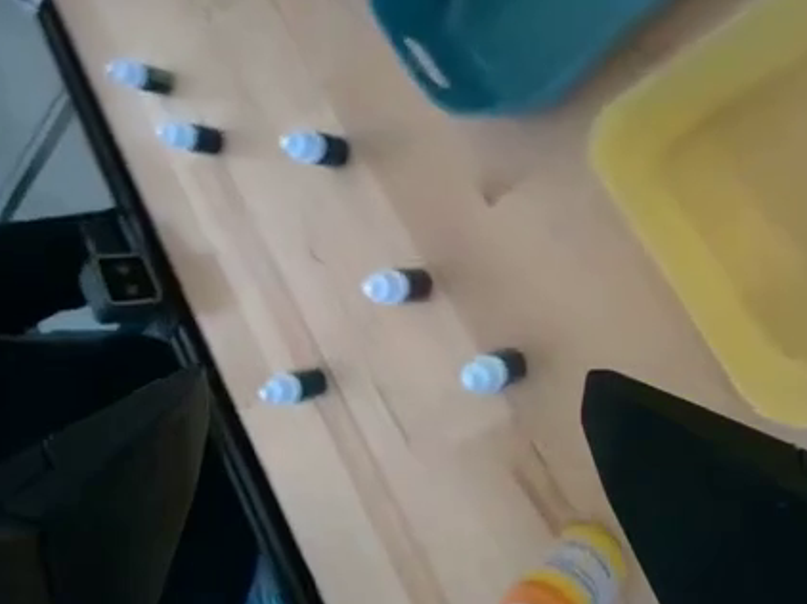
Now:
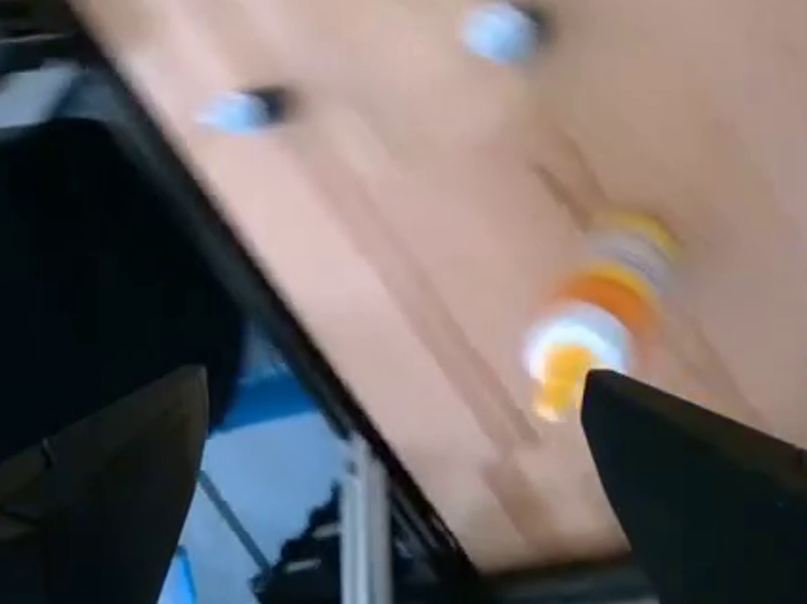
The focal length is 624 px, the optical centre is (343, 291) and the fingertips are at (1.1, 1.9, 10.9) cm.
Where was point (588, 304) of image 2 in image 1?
out of view
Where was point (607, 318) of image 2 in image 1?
out of view
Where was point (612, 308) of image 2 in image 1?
out of view
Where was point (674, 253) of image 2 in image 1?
[615, 565]
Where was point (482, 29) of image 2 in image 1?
[469, 373]
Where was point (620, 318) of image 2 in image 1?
out of view
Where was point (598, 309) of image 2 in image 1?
out of view
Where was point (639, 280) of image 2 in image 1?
[581, 593]
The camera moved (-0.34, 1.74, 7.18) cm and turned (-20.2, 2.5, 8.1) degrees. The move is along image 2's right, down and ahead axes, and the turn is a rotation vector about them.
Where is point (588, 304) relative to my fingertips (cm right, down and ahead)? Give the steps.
Match in image 1: out of view, so can't triangulate
Estimated depth ≈ 18.5 cm
Right of the camera = (x - centre x) · depth / focal length = (588 - 343) · 18.5 / 624 = 7.3 cm
Down from the camera = (y - centre y) · depth / focal length = (304 - 291) · 18.5 / 624 = 0.4 cm
From the fingertips = (right, down, depth) - fingertips = (7.3, 0.4, 18.5) - (1.1, 1.9, 10.9) = (6.2, -1.5, 7.6) cm
Would closing now pinch that exact spot? no
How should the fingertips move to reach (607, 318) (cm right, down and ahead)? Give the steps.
Match in image 1: out of view, so can't triangulate
Estimated depth ≈ 18.1 cm
Right of the camera = (x - centre x) · depth / focal length = (607 - 343) · 18.1 / 624 = 7.7 cm
Down from the camera = (y - centre y) · depth / focal length = (318 - 291) · 18.1 / 624 = 0.8 cm
From the fingertips = (right, down, depth) - fingertips = (7.7, 0.8, 18.1) - (1.1, 1.9, 10.9) = (6.6, -1.1, 7.2) cm
Would closing now pinch that exact spot? no
